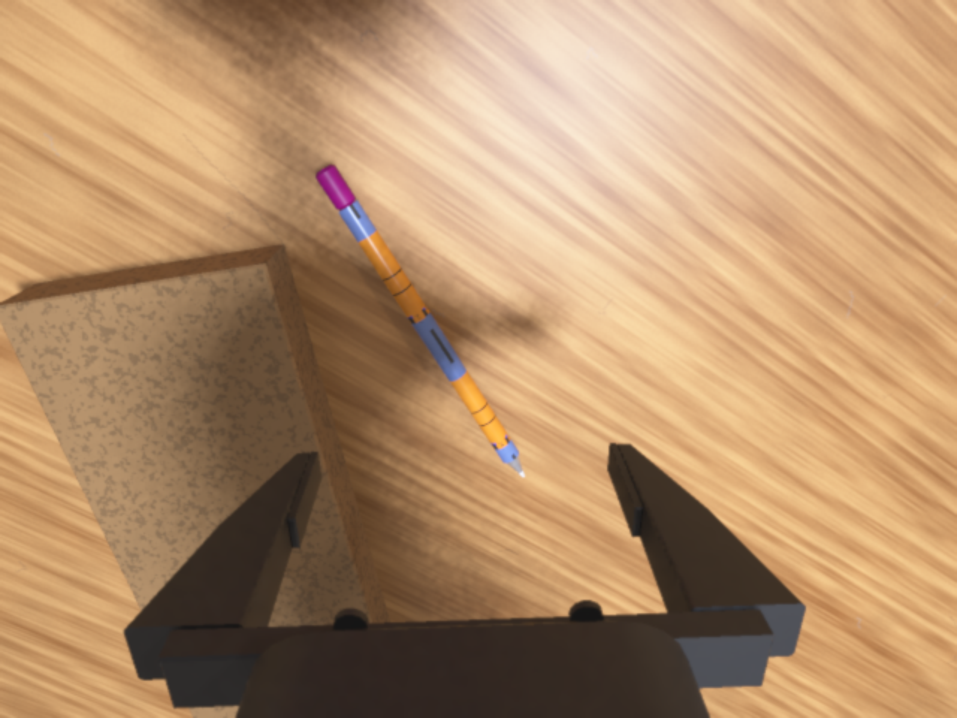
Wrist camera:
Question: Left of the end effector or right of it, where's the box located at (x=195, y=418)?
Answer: left

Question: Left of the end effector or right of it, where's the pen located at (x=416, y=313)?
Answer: left

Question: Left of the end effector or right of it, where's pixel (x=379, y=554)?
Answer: left

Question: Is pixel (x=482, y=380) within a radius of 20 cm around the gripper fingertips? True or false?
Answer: true

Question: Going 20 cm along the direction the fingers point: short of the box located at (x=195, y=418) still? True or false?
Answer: false

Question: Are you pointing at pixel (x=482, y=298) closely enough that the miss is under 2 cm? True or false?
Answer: true

